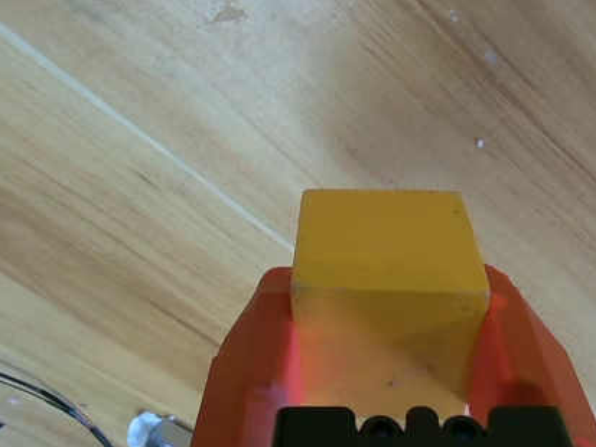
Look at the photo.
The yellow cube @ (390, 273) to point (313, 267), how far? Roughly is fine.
around 17 millimetres

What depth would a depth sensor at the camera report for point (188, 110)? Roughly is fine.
around 201 millimetres

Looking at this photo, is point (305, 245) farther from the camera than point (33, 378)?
nope

